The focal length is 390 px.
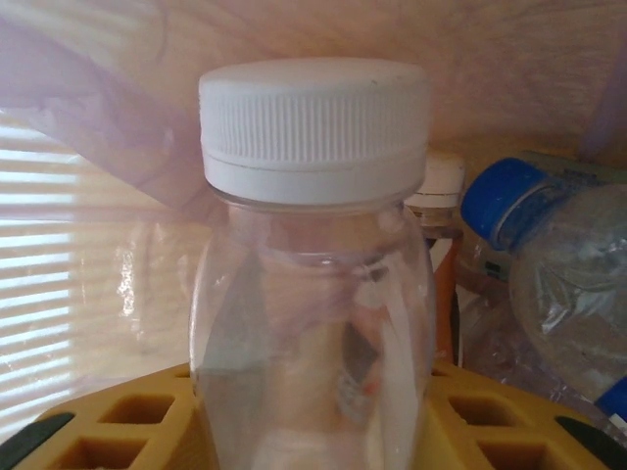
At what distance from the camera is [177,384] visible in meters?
0.07

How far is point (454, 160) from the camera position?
0.459 ft

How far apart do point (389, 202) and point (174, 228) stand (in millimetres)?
75

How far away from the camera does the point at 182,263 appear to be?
12.5cm

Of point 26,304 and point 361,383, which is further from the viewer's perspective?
point 26,304

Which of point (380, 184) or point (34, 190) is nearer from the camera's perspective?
point (380, 184)

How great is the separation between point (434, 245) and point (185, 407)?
0.10 metres

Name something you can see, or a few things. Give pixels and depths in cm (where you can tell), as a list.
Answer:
- white ribbed cap (314, 137): 5.6 cm
- blue cap (502, 199)

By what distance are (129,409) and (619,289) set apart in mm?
115

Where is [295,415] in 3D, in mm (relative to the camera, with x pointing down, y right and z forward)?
(30, -3, 62)

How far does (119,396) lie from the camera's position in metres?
0.07

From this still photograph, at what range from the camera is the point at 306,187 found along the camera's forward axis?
0.06 meters

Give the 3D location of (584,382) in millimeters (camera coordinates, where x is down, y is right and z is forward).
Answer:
(39, 72, 101)

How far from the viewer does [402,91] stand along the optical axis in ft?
0.19

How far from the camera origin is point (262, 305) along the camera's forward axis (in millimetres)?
66

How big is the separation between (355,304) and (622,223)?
0.264ft

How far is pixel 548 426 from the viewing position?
0.200 feet

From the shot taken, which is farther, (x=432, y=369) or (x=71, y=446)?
(x=432, y=369)
